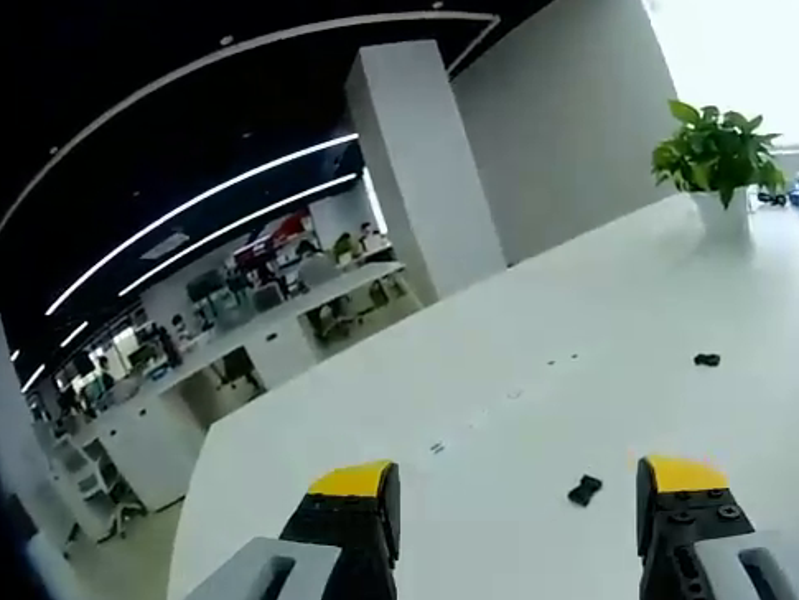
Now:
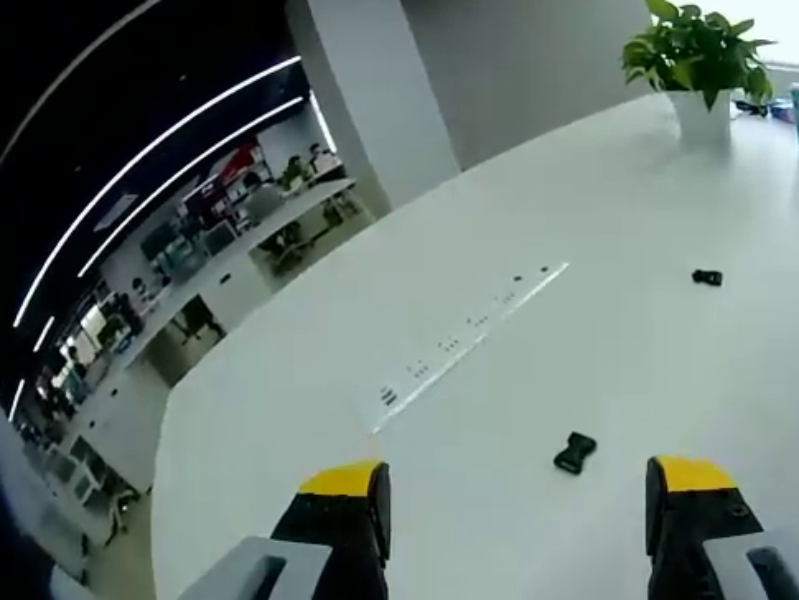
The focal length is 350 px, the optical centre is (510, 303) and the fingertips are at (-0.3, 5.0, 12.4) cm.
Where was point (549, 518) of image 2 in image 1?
[558, 540]
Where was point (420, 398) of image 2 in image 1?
[453, 451]
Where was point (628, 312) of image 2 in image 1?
[638, 388]
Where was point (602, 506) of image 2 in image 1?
[603, 531]
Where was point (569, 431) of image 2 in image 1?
[581, 475]
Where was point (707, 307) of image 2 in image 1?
[709, 382]
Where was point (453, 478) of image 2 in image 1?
[478, 510]
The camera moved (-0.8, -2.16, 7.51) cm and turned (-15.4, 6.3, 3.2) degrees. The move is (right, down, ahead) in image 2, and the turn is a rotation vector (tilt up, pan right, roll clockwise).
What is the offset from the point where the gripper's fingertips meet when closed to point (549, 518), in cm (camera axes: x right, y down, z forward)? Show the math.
In image 1: (558, 540)
Lens distortion: too large to triangulate
Estimated depth ~ 19.5 cm
Right of the camera ~ 2.5 cm
Down from the camera ~ 13.9 cm
From the fingertips = (right, down, depth) - fingertips = (2.5, 13.9, 19.5) - (-0.3, 5.0, 12.4) = (2.8, 8.9, 7.1) cm
Between the fingers? no
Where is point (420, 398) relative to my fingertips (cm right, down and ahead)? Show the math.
In image 1: (453, 451)
Lens distortion: too large to triangulate
Estimated depth ~ 31.6 cm
Right of the camera ~ -8.5 cm
Down from the camera ~ 9.0 cm
From the fingertips = (right, down, depth) - fingertips = (-8.5, 9.0, 31.6) - (-0.3, 5.0, 12.4) = (-8.2, 4.0, 19.2) cm
Between the fingers? no
